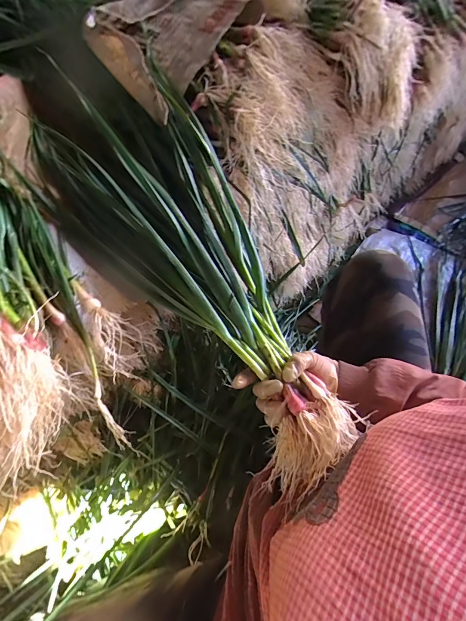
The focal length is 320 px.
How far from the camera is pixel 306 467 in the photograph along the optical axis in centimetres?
37.5

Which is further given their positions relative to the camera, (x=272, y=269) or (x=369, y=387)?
(x=272, y=269)

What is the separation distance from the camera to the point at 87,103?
45.3 cm

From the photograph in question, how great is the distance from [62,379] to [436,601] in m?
0.343

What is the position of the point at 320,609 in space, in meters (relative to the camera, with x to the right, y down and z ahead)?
(0.055, 0.188, 0.203)

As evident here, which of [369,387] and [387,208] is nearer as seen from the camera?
[369,387]

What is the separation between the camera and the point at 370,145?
699 millimetres

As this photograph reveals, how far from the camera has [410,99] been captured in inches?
24.52

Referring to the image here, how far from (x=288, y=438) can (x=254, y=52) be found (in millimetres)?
597

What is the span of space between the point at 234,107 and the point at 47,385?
46.7 cm

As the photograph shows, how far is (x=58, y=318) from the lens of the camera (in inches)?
14.72

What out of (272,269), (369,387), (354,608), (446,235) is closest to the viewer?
(354,608)

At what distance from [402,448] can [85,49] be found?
77.0 cm

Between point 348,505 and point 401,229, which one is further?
point 401,229

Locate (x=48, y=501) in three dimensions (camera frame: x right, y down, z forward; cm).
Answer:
(-27.4, 28.5, 48.0)

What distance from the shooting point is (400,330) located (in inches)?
18.09

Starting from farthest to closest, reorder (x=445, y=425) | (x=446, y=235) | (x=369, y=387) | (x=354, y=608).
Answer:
(x=446, y=235)
(x=369, y=387)
(x=445, y=425)
(x=354, y=608)

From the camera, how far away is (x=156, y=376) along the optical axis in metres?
0.525

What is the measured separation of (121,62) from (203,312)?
469 millimetres

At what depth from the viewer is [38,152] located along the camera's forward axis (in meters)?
0.488

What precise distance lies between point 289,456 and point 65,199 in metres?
0.464

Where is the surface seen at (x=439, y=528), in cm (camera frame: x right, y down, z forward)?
(12.7, 13.5, 19.9)

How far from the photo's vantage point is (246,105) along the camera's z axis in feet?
1.642
